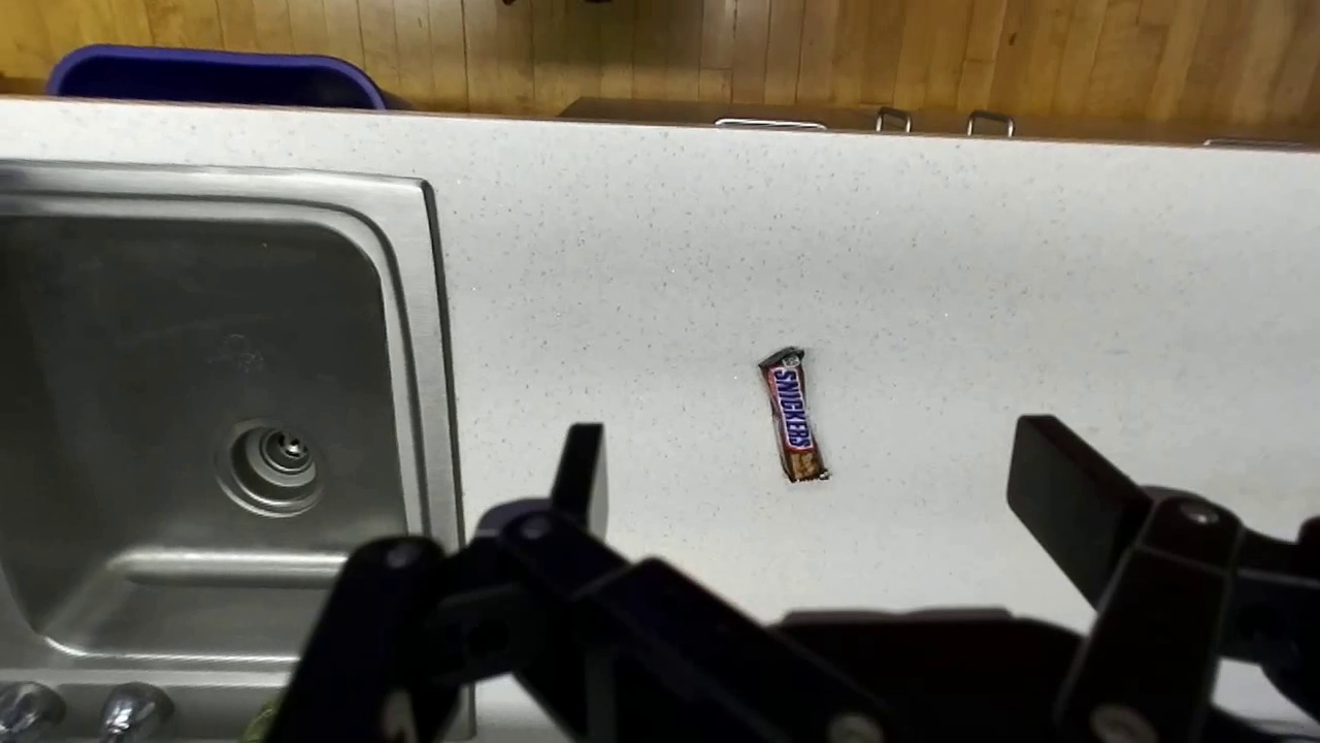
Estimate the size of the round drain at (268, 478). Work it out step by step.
Physical size ≈ 10.1 cm
Edge pixels: (268, 421), (268, 515)
Size in pixels = 515 - 421 = 94 px
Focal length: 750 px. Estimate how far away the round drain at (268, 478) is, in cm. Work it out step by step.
Depth = focal length × physical size / size in pixels = 750 × 10.1 / 94 = 80.6 cm
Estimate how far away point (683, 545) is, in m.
0.67
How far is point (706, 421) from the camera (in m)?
0.62
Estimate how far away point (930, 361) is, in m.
0.61
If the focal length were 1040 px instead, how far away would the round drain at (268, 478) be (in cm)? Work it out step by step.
Depth = focal length × physical size / size in pixels = 1040 × 10.1 / 94 = 111.7 cm
